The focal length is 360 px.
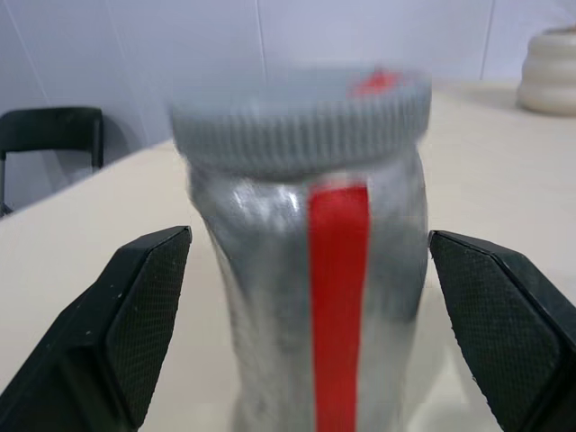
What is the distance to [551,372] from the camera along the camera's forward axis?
0.06 m

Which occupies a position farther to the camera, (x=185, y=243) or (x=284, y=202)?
(x=185, y=243)

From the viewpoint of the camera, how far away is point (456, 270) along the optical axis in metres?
0.09

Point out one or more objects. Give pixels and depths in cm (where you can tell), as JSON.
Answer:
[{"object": "jar", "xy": [310, 297], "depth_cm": 7.0}, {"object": "lid", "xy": [302, 121]}]

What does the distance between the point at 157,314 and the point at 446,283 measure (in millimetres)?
70

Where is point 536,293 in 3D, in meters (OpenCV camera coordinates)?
(0.046, 0.014, 0.065)

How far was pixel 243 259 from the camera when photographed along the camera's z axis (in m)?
0.07

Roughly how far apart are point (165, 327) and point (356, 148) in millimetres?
57

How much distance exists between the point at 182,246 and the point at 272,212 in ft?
0.12

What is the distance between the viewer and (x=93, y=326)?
0.06m

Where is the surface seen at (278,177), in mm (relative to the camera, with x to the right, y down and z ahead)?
(-2, -7, 66)

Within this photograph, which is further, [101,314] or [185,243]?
[185,243]

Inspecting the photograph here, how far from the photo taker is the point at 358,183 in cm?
6.7

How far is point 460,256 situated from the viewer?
8.5 centimetres

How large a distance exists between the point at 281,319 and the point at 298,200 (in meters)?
0.03

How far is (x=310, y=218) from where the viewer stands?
2.46 inches

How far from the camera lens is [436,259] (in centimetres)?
9.6

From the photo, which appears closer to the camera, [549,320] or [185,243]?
[549,320]
